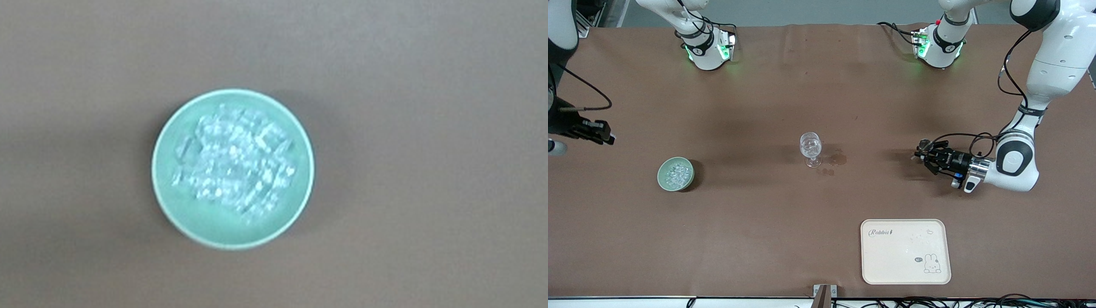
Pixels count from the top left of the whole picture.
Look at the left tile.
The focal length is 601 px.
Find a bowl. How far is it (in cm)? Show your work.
Location: (234, 169)
Endpoints: (152, 170), (313, 170)
Span in pixels = 313 - 152 = 161 px
Physical span ≈ 13.9 cm
Distance = focal length × physical span / span in pixels = 601 × 13.9 / 161 = 51.9 cm
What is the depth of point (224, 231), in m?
0.53
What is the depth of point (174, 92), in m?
0.54
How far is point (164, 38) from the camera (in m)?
0.54
